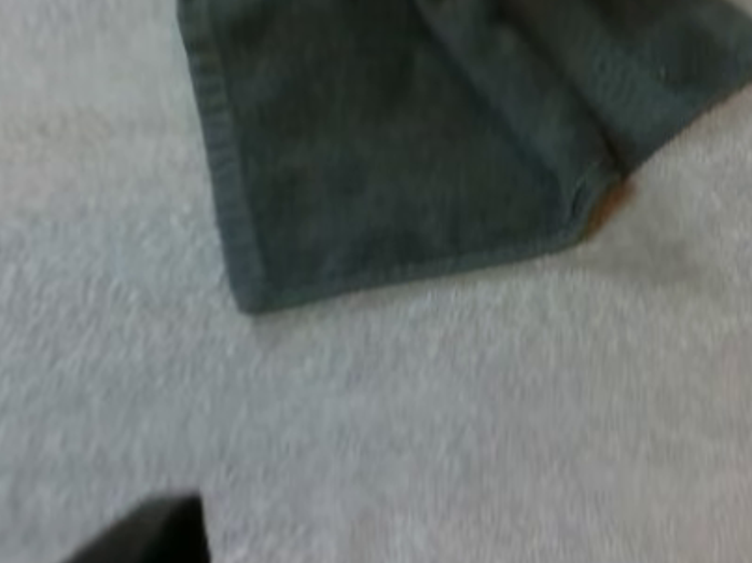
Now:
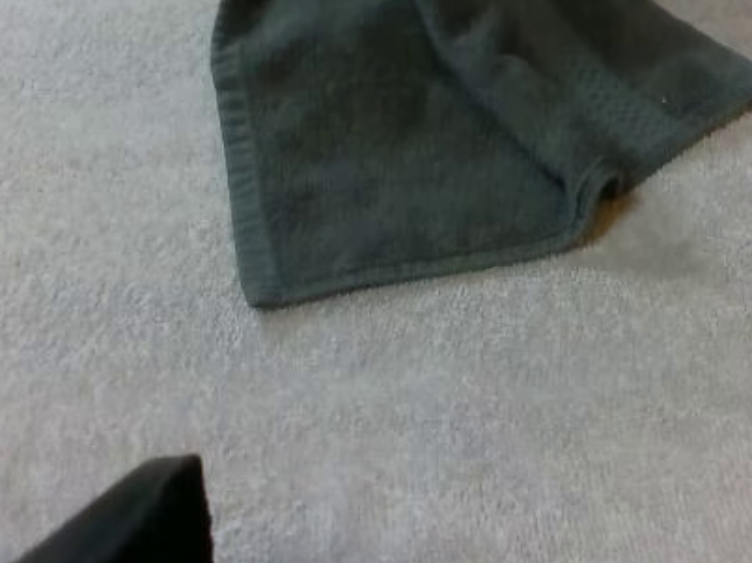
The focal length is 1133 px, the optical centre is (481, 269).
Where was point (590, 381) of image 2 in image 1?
[585, 400]
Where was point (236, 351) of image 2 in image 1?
[229, 359]
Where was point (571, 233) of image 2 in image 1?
[566, 235]
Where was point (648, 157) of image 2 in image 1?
[645, 140]
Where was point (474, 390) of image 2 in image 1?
[470, 408]
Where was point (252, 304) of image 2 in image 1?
[243, 308]
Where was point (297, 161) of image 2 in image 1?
[279, 140]
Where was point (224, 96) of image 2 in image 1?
[196, 57]
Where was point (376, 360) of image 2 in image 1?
[371, 372]
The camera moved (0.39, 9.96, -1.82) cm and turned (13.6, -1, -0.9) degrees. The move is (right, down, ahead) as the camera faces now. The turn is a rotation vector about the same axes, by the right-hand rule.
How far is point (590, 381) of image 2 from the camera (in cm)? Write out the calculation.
Match in image 1: (585, 400)
Lens distortion: small
Corrected for the turn = (585, 400) rotated by (-13.6, 1, 0.9) degrees = (607, 688)
Parallax in y = 688 − 381 = 307 px
Pixels from centre = 688 − 269 = 419 px
Depth = (focal length × move down − pixels from centre × move ahead) ÷ parallax = (1133 × 9.96 − 419 × (-1.82)) ÷ 307 = (11284.68 − (-762.58)) ÷ 307 = 12047.26 ÷ 307 = 39.2 cm
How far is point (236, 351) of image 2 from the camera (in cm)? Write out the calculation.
Match in image 1: (229, 359)
Lens distortion: small
Corrected for the turn = (229, 359) rotated by (-13.6, 1, 0.9) degrees = (234, 635)
Parallax in y = 635 − 351 = 284 px
Pixels from centre = 635 − 269 = 366 px
Depth = (focal length × move down − pixels from centre × move ahead) ÷ parallax = (1133 × 9.96 − 366 × (-1.82)) ÷ 284 = (11284.68 − (-666.12)) ÷ 284 = 11950.8 ÷ 284 = 42.1 cm
